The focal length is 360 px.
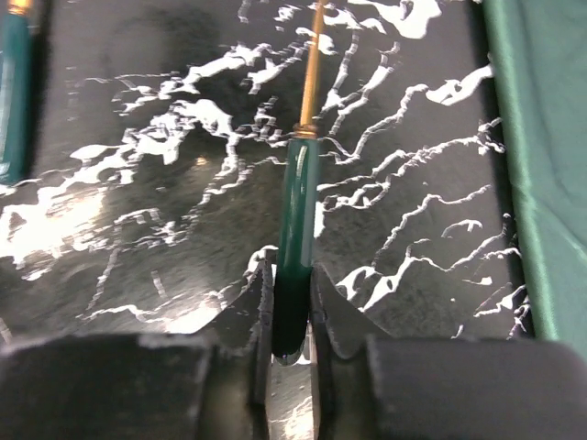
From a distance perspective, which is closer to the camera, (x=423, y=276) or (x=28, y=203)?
(x=28, y=203)

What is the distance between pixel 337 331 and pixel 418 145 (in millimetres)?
173

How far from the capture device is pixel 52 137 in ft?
0.622

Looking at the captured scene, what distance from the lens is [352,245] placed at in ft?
0.708

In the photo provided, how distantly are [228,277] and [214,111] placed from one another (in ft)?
0.309

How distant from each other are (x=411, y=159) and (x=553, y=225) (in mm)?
107

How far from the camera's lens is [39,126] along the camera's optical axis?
188 millimetres

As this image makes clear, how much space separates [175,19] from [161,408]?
215 mm

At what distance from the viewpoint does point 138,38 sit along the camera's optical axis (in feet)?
0.639

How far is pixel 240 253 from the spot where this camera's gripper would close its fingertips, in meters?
0.065

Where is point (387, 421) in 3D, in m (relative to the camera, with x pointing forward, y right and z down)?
(0.039, 0.010, 0.022)

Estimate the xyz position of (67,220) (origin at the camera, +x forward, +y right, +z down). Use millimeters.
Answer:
(192, -124, -2)

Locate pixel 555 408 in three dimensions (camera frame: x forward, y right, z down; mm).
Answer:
(29, 21, 15)

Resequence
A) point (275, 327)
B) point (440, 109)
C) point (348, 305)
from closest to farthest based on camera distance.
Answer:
point (348, 305)
point (275, 327)
point (440, 109)

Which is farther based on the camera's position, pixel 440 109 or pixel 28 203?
pixel 440 109

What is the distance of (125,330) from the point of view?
0.198 m

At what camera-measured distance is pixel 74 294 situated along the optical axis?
193 millimetres

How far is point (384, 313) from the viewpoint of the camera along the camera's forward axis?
0.220 metres

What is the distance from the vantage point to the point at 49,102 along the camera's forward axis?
189mm

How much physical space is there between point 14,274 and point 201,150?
11.9cm

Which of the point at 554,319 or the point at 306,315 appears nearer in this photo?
the point at 306,315

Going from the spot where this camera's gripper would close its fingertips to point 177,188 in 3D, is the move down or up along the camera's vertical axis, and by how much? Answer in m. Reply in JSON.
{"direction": "up", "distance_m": 0.039}

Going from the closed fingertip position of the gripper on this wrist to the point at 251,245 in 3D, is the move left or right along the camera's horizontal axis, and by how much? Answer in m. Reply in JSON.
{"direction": "left", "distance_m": 0.024}

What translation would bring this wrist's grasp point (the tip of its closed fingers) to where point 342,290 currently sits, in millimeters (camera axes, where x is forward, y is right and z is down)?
(66, 29, 20)

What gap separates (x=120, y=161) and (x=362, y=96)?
144 millimetres

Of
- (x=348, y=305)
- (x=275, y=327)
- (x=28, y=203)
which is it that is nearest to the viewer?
(x=348, y=305)

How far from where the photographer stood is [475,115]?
22.6cm
